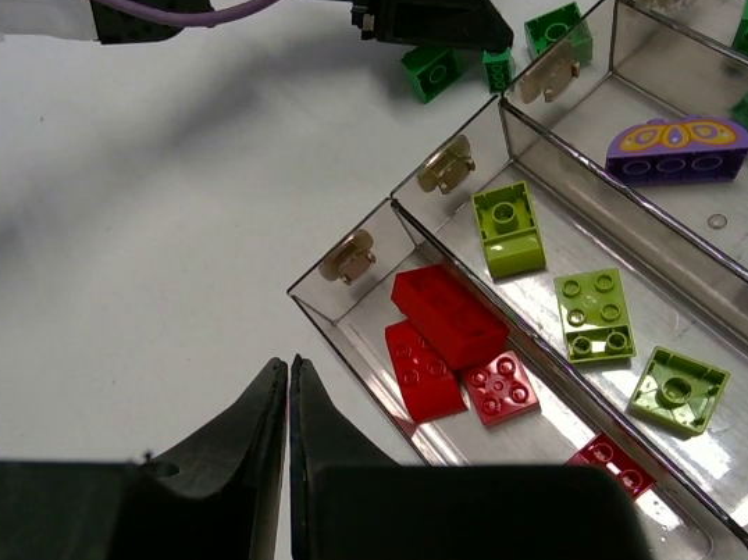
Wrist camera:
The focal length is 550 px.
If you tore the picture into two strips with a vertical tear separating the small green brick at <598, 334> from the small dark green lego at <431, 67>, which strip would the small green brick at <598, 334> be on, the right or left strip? Right
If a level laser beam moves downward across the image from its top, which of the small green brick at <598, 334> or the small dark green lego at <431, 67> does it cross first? The small dark green lego
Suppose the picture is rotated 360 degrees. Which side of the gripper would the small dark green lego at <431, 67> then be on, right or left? Right
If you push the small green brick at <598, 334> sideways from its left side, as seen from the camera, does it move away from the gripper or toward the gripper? Away from the gripper
